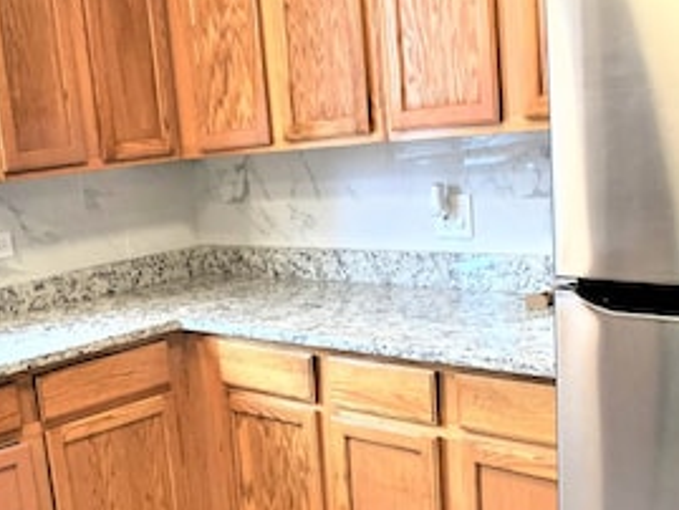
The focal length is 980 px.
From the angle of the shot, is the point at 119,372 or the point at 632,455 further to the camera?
the point at 119,372

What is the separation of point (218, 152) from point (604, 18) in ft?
5.18

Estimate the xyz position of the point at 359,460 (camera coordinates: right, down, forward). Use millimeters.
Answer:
(47, 509, 2394)

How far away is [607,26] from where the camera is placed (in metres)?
1.64

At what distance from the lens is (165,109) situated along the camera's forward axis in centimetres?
306

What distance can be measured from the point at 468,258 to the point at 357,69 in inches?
23.9

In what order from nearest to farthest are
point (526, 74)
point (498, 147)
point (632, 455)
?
point (632, 455), point (526, 74), point (498, 147)

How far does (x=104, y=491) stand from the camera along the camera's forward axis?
2.59m

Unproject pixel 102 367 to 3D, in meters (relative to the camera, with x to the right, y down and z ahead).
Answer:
(-0.64, 0.30, 2.56)

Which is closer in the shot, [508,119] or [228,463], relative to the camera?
[508,119]

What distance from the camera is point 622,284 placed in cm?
170

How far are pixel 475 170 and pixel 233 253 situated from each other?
1.05 m

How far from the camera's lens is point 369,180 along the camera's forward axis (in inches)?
118

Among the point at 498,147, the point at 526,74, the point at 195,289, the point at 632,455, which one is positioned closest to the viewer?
the point at 632,455

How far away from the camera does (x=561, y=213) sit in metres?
1.74

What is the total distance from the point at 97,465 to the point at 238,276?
1.02 metres

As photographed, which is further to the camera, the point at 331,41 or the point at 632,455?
the point at 331,41

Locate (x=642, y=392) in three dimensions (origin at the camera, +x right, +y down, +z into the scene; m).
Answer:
(0.49, 0.23, 1.65)

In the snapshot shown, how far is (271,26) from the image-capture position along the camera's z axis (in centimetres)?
277

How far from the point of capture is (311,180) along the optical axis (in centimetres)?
315

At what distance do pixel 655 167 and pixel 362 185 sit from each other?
1465 mm

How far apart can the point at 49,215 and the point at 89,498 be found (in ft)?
3.27

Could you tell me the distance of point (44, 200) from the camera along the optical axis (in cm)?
309
